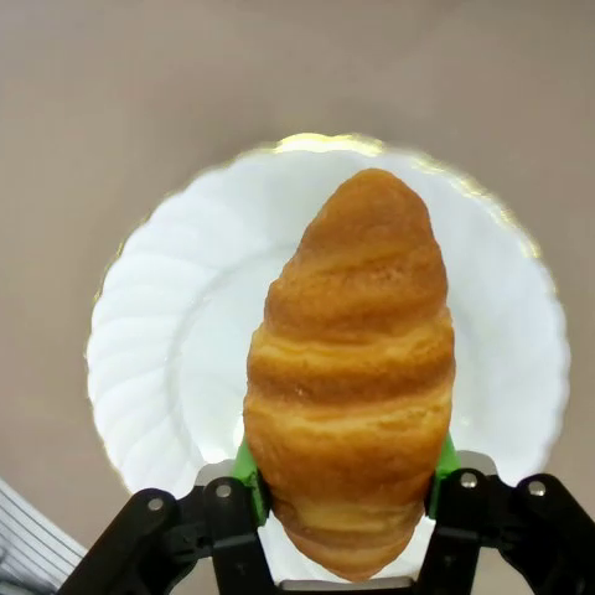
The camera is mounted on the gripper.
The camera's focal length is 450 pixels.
If the robot picked up the bread, it would carry it to the round white plate at [177, 310] by moving it to the left in the frame.
toward the bread, the camera-relative depth direction for the round white plate at [177, 310]: closer
